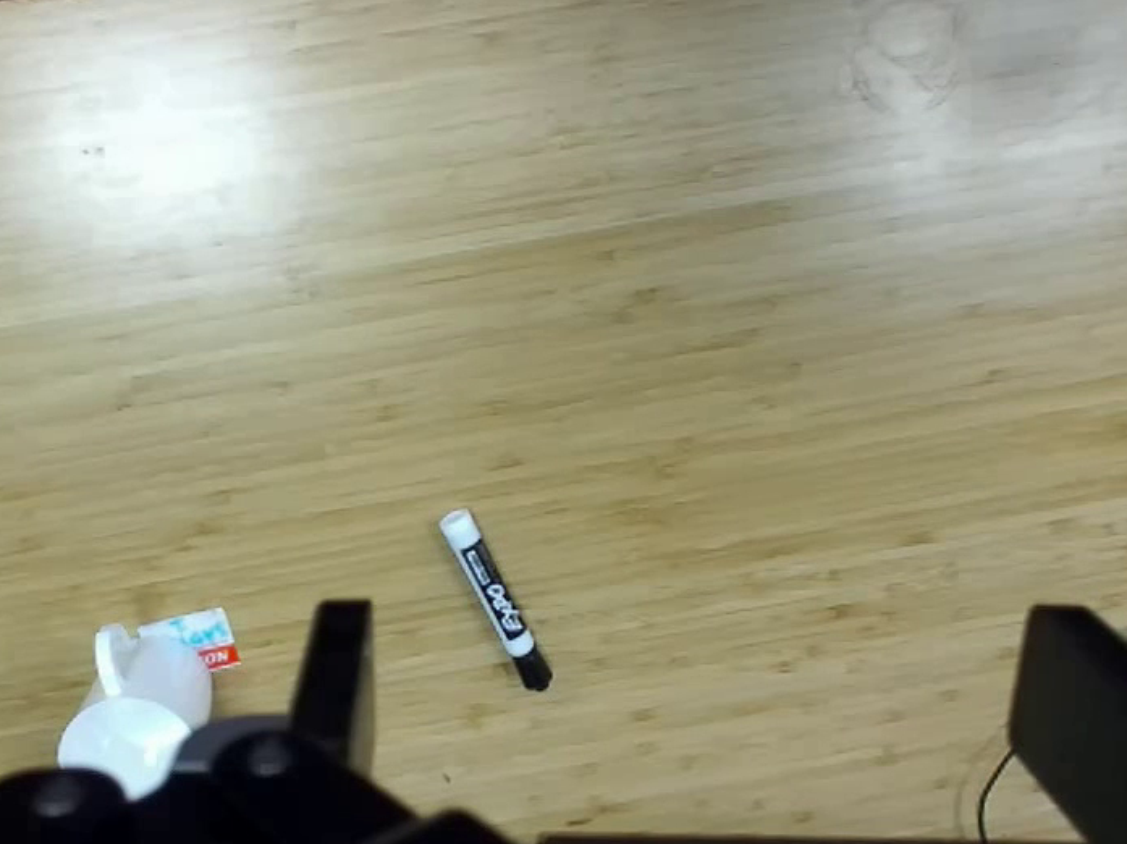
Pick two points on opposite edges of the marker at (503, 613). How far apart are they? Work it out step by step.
Real span ≈ 11.8 cm
Endpoints: (451, 512), (542, 689)
Span in pixels = √((542 - 451)² + (689 - 512)²) = 199 px
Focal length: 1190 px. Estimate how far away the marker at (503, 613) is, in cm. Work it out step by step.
Distance from the camera = focal length · real span / span in pixels = 1190 · 11.8 / 199 = 70.6 cm
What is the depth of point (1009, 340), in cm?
65.9
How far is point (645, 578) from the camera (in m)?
0.692
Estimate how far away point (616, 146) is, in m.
0.608
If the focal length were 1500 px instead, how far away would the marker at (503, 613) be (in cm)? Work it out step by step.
Distance from the camera = focal length · real span / span in pixels = 1500 · 11.8 / 199 = 88.9 cm
